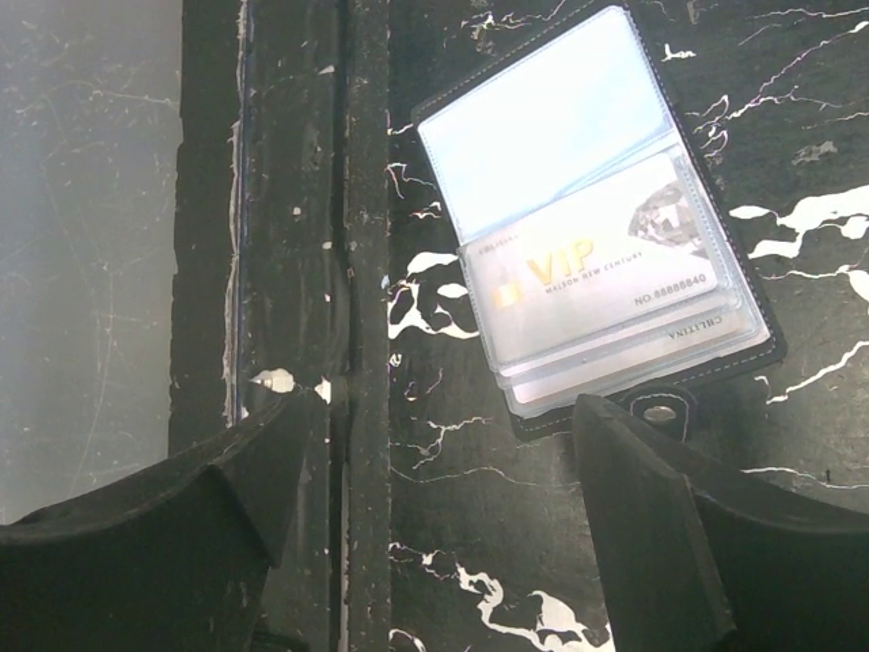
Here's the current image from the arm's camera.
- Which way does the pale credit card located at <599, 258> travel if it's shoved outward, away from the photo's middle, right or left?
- right
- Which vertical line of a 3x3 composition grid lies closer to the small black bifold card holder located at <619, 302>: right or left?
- right
